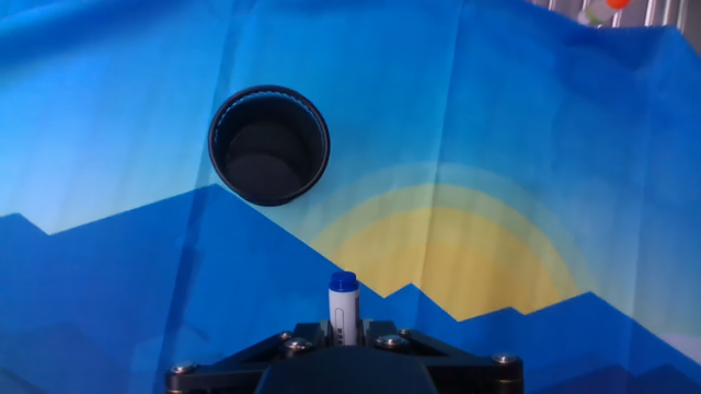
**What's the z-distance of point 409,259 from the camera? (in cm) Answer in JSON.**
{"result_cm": 47.4}

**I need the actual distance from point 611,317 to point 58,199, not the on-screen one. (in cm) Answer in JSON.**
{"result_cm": 53.5}

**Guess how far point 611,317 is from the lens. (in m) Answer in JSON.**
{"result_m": 0.506}

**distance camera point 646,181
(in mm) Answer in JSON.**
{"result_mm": 529}

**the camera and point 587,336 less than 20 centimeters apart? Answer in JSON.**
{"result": false}

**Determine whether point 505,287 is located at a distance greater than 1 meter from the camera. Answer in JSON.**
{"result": false}

